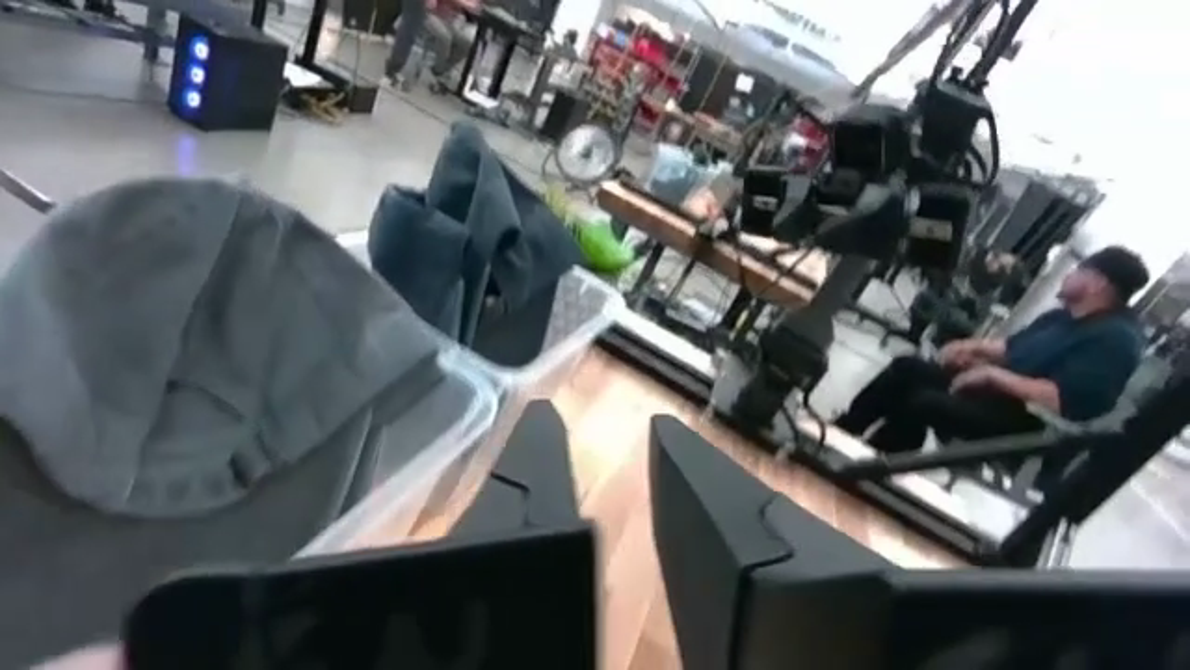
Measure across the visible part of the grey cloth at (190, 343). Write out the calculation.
True span: about 15.3 cm
Edge pixels: (79, 201), (284, 463)
Span in the image = sqrt((284 - 79)^2 + (463 - 201)^2) = 333 px
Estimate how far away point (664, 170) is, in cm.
226.6
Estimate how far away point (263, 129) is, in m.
3.12
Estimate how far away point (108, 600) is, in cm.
27.8
